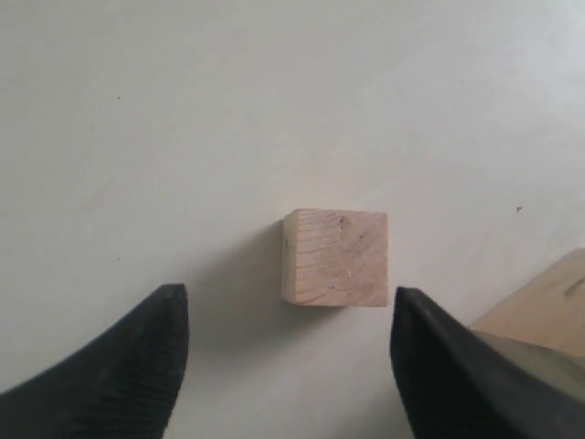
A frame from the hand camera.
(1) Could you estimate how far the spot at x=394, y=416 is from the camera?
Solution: 21.3 cm
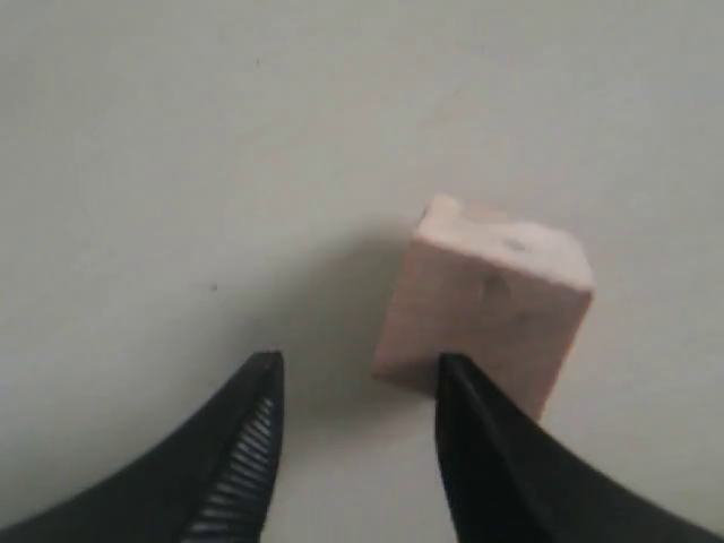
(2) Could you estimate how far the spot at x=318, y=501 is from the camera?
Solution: 17.0 cm
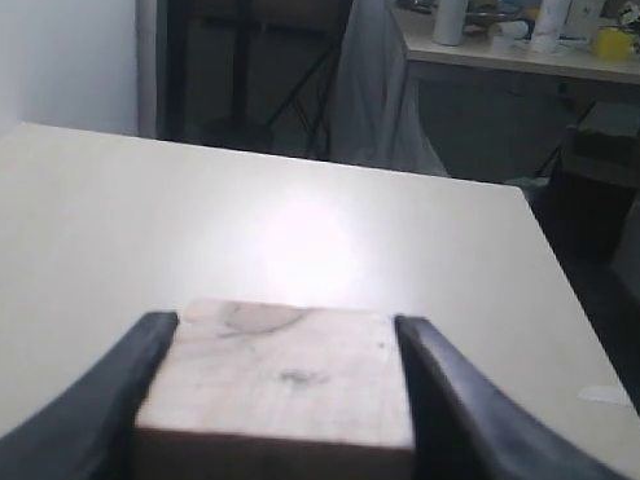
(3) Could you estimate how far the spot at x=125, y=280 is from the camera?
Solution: 59.5 cm
